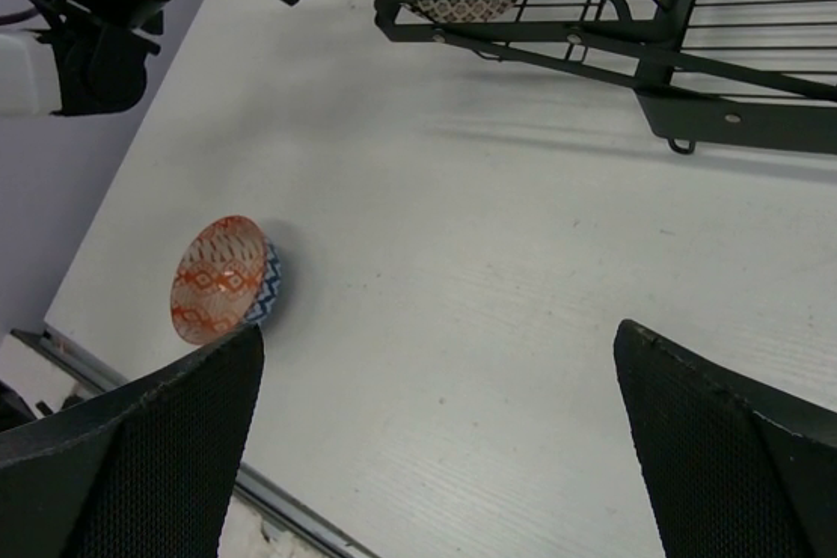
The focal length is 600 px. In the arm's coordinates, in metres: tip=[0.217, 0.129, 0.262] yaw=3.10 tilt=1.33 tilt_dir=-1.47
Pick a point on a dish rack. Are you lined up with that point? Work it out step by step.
Dish rack: at (750, 2)
Spot straight below the gripper: (658, 427)
Offset right in the picture ≈ 0.103 m
Offset up in the picture ≈ 0.282 m
Picture right, in the arm's axes = (cos(yaw), sin(yaw)) = (cos(3.10), sin(3.10)) = (-0.999, 0.042)
Picture up, in the arm's axes = (-sin(yaw), cos(yaw)) = (-0.042, -0.999)
Move = offset right × picture right + offset up × picture up = 0.103 × (-0.999, 0.042) + 0.282 × (-0.042, -0.999) = (-0.115, -0.277) m
Goal = tip + move = (0.217, 0.129) + (-0.115, -0.277) = (0.102, -0.148) m
Distance to move = √((-0.115)² + (-0.277)²) = 0.300 m
Lined up (within 0.02 m)? 0.300 ≥ 0.02, so no
